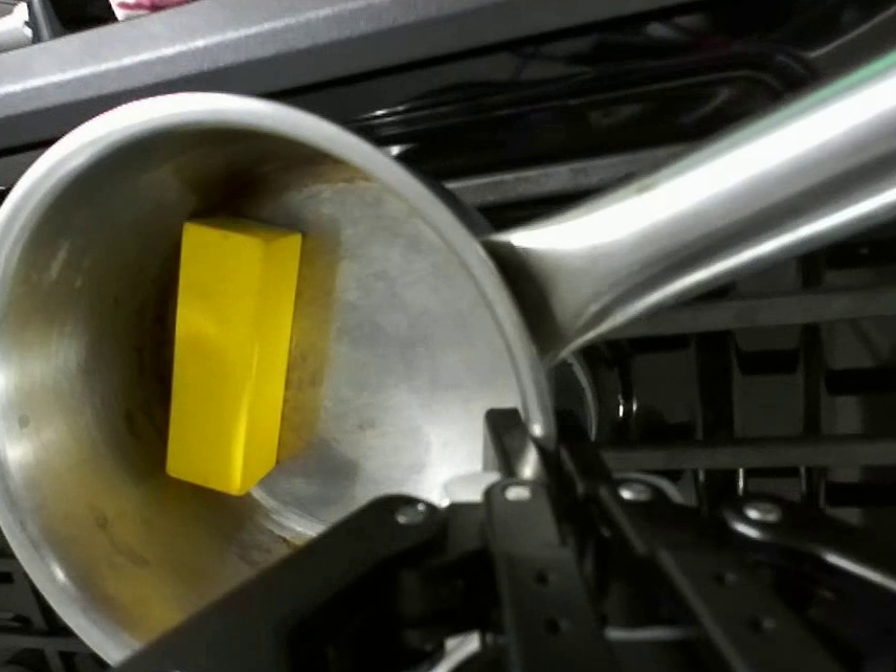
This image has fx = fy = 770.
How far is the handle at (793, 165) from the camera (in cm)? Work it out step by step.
Actual size ≈ 2.9 cm
Edge pixels: (769, 112), (829, 242)
Apparent size = √((829 - 769)² + (242 - 112)²) = 143 px
Depth = focal length · actual size / apparent size = 770 · 2.9 / 143 = 15.6 cm
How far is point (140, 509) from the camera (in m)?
0.24
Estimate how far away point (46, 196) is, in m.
0.18
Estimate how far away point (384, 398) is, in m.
0.23
